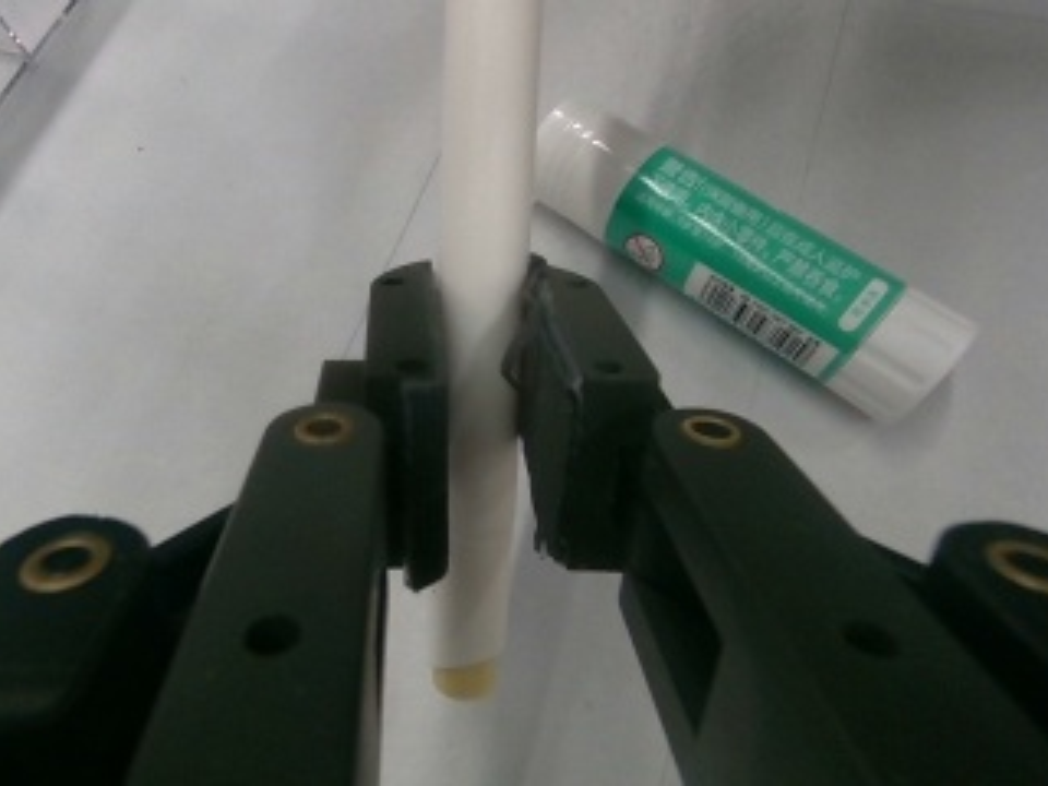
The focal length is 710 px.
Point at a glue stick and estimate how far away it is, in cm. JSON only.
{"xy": [817, 302], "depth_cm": 13.8}
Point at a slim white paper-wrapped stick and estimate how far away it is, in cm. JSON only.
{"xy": [479, 280], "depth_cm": 9.1}
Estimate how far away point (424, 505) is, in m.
0.079
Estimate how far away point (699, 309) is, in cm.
16.7
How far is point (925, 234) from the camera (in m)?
0.168
